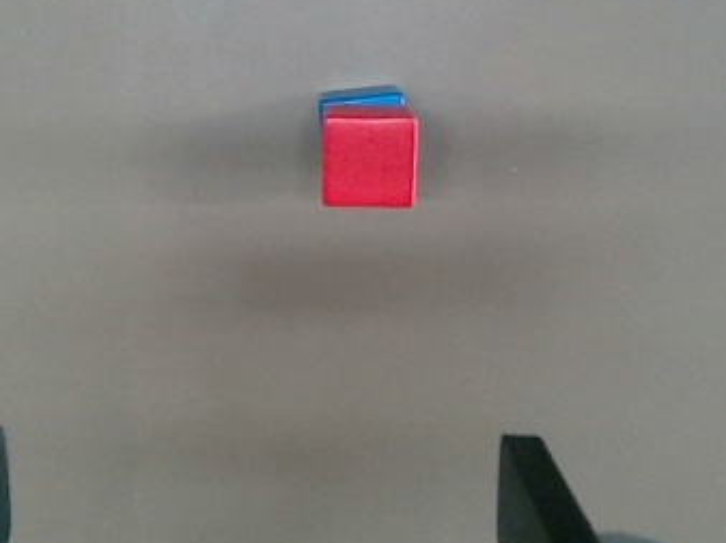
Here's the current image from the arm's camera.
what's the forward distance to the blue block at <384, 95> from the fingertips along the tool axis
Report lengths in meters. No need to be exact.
Around 0.33 m
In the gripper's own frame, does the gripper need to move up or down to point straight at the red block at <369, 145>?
Up
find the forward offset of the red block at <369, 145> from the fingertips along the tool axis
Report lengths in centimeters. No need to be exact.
Around 28 cm
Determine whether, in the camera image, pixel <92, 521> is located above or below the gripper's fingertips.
Below
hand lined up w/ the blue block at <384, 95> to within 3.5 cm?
No
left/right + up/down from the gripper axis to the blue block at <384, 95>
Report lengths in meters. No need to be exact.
Right by 0.05 m and up by 0.05 m
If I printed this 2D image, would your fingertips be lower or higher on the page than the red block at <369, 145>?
Lower
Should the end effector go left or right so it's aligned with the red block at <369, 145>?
Right
